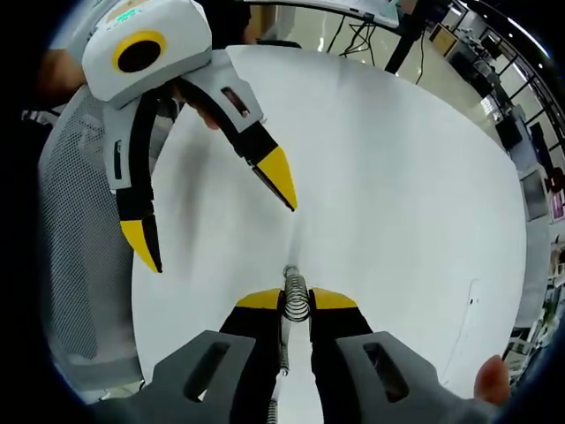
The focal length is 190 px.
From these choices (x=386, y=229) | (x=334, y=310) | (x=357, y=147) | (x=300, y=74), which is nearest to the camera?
(x=334, y=310)

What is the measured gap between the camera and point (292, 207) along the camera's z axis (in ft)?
0.446

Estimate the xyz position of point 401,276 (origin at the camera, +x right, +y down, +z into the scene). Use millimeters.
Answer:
(145, 85, 200)

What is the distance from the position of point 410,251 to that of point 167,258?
31.1cm

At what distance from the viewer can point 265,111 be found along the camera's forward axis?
0.796 feet

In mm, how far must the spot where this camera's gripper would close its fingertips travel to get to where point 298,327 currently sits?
88

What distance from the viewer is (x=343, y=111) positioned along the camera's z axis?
253 millimetres

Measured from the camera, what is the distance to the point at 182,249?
7.50 inches

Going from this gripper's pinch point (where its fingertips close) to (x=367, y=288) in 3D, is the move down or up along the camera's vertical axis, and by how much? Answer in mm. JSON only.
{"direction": "down", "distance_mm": 31}

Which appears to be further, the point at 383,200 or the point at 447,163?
the point at 447,163

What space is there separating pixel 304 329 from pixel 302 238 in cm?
10.4

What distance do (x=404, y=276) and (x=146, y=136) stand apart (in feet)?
0.995

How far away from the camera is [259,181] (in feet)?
0.710

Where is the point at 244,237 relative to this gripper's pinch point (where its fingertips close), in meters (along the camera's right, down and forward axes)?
(-0.053, -0.032, 0.074)

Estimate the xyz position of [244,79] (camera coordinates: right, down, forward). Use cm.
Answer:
(-7.8, -22.6, 26.0)

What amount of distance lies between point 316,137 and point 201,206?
17.1cm

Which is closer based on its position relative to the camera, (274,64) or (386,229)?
(386,229)

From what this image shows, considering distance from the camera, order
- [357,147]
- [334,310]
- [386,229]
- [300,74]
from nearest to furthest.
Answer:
[334,310], [386,229], [357,147], [300,74]

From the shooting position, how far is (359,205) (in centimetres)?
21.8

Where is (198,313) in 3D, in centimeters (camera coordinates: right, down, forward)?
(-10.5, 11.9, 17.4)

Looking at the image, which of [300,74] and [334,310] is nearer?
[334,310]

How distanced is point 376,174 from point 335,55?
30.3cm

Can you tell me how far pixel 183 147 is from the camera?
22.2 centimetres

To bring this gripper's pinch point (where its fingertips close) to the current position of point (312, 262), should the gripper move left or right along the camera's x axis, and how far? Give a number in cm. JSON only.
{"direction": "right", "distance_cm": 2.1}

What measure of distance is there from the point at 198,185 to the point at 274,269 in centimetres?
13.7

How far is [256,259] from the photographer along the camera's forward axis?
0.195 meters

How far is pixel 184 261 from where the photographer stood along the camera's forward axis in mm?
188
